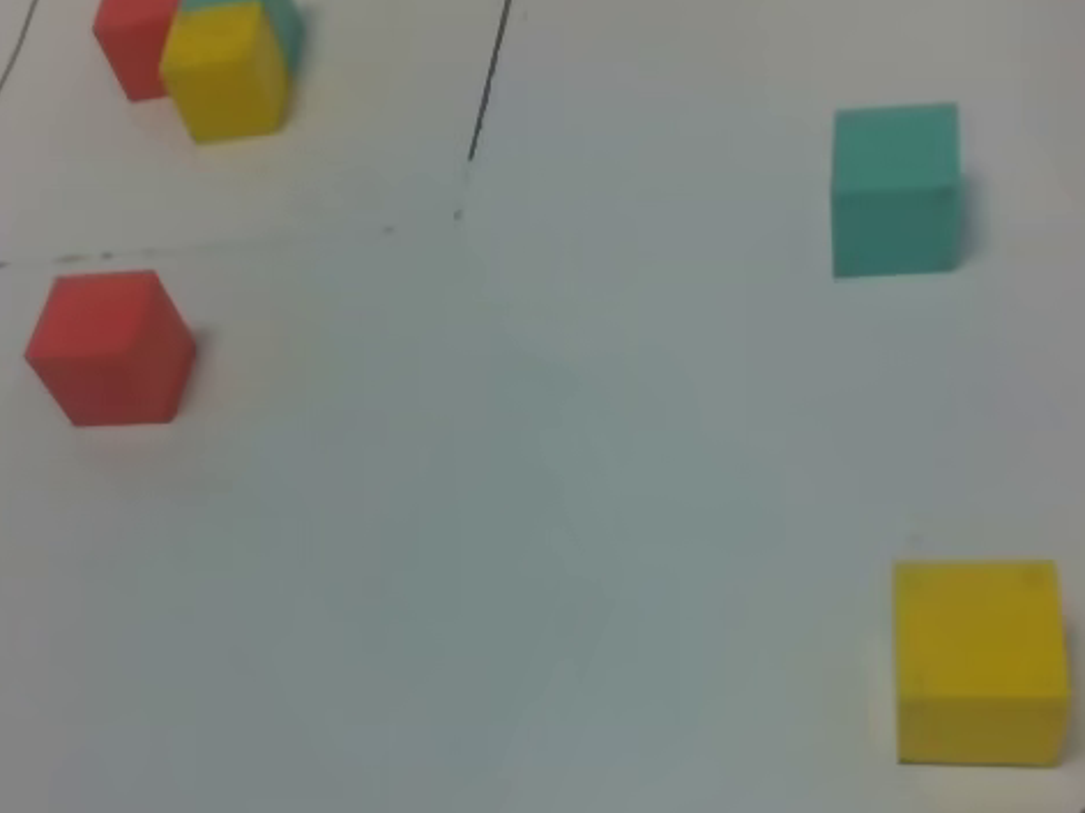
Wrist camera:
From the camera's view, to reach the yellow cube at pixel column 980, row 627, which way must the red block at pixel column 109, row 351 travel horizontally?
A: left B: right
Answer:
B
Is the red block at pixel column 109, row 351 too wide to fit in the gripper, which opens to 3 centimetres?
A: No B: Yes
Answer:
B
Fingers open to 9.1 centimetres. Is the teal cube at pixel column 897, row 155 narrow enough for them?
A: No B: Yes
Answer:
B
The yellow cube at pixel column 980, row 627 won't move. To reach it, does the red block at pixel column 109, row 351 go up or down in the image?
A: down B: up
Answer:
A
The red block at pixel column 109, row 351 is the destination. Which way should the teal cube at pixel column 897, row 155 be pushed: left or right?
A: right B: left
Answer:
B
On screen, must the teal cube at pixel column 897, row 155 move down or up to reach the red block at pixel column 109, row 351?
A: up B: down
Answer:
B
